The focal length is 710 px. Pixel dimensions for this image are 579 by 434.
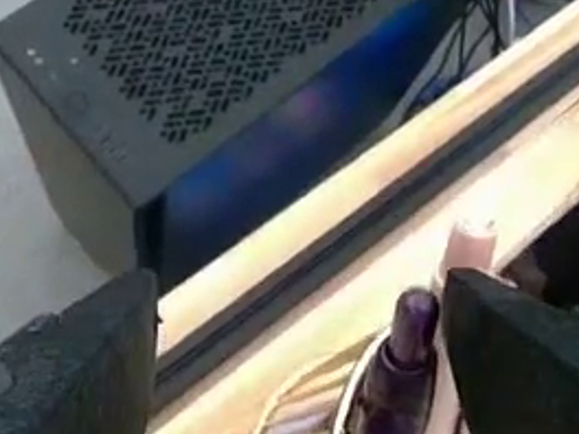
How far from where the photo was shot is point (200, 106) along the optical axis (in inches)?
26.99

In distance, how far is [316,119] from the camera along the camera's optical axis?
0.834m

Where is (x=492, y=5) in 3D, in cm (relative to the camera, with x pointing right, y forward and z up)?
(33.6, 118.7, 35.3)

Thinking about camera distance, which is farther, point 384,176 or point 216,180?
point 216,180

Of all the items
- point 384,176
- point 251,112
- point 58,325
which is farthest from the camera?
point 251,112

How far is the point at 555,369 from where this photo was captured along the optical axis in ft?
0.259

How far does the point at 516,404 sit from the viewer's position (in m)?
0.088

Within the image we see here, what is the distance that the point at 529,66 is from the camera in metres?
0.432

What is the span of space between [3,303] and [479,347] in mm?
1146

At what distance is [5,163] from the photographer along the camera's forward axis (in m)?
1.202

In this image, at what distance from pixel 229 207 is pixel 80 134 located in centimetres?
23.3

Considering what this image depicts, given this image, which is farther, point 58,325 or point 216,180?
point 216,180

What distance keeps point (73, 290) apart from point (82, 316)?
1121 millimetres

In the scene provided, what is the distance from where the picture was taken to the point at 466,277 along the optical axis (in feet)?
0.346

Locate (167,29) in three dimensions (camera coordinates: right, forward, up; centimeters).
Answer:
(-12.4, 70.6, 19.1)

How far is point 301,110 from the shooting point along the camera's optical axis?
2.503ft

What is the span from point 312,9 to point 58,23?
0.262 metres

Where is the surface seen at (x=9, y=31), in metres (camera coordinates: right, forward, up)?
(-0.277, 0.676, 0.183)

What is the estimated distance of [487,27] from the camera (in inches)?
46.55

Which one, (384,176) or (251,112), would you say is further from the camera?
(251,112)

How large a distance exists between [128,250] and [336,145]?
36.5 cm

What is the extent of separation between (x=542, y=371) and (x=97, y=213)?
0.742 m

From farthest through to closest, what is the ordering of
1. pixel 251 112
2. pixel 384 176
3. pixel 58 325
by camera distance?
1. pixel 251 112
2. pixel 384 176
3. pixel 58 325
